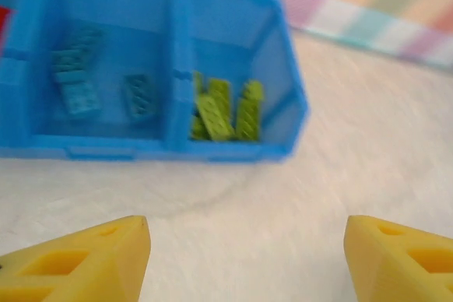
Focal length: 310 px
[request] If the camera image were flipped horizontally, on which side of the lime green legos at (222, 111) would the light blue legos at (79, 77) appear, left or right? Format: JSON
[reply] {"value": "right"}
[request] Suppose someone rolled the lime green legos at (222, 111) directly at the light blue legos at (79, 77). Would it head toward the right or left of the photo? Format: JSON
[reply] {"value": "left"}
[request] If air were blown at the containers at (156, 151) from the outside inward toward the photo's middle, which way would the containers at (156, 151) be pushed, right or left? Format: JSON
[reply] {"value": "right"}
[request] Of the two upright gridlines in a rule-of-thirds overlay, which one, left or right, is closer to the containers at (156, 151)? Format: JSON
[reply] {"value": "left"}
